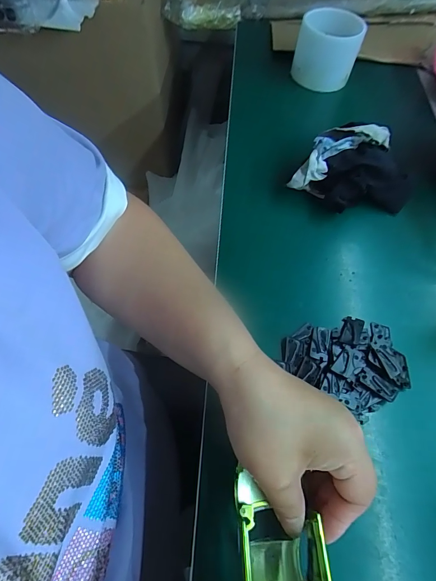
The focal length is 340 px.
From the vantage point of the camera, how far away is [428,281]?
35.9 cm

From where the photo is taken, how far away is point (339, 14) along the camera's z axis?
0.461m

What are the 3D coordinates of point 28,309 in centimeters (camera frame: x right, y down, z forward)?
(-9.2, 0.9, 16.2)

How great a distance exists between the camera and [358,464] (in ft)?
0.650

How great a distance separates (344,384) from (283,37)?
65.6 centimetres

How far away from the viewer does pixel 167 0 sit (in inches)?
22.39

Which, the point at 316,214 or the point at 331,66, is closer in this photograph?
the point at 316,214

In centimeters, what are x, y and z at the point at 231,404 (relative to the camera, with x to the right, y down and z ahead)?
(0.8, 7.2, 20.9)

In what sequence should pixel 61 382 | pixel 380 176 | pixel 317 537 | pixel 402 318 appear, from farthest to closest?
1. pixel 380 176
2. pixel 402 318
3. pixel 317 537
4. pixel 61 382

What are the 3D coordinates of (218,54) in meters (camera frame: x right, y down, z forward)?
(0.002, -0.607, 0.861)

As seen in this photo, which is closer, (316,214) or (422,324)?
(422,324)

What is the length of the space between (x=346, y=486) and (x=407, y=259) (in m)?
0.260

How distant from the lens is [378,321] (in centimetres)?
32.4

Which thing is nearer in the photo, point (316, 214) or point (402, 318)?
point (402, 318)

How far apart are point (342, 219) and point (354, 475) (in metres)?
0.265

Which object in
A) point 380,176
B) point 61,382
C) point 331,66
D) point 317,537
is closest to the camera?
point 61,382

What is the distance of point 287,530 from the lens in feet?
0.740

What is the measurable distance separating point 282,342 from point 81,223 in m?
0.198

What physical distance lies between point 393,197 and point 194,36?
0.729 meters

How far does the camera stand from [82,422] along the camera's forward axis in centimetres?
17.9

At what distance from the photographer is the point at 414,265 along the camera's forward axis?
0.367 m

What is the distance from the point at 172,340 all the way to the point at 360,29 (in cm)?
47.3

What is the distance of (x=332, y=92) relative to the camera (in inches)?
19.54
